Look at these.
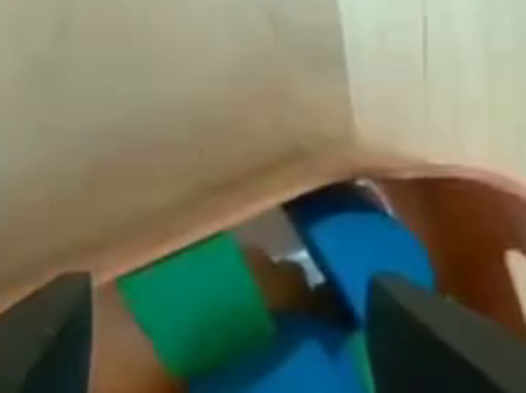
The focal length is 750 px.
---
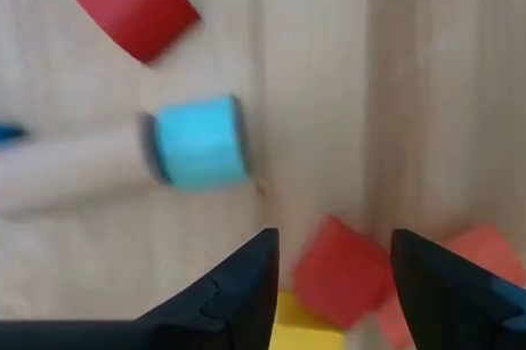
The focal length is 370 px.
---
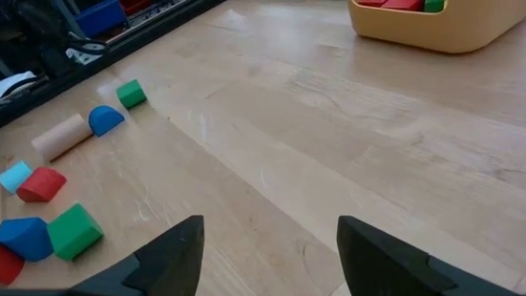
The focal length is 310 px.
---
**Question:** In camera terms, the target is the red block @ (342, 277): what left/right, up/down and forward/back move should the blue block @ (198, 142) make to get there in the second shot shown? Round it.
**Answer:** Right 2 inches, down 2 inches, back 0 inches

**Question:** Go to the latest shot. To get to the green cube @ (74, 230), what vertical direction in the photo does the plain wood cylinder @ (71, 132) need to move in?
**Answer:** Down

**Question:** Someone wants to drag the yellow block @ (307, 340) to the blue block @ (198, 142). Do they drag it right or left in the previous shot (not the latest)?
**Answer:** Left

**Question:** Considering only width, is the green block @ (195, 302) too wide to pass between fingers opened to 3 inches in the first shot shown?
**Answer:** No

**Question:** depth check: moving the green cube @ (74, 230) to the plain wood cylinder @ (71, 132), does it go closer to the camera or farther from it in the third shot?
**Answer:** Farther

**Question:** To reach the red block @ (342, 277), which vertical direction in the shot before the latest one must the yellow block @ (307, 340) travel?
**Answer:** Up

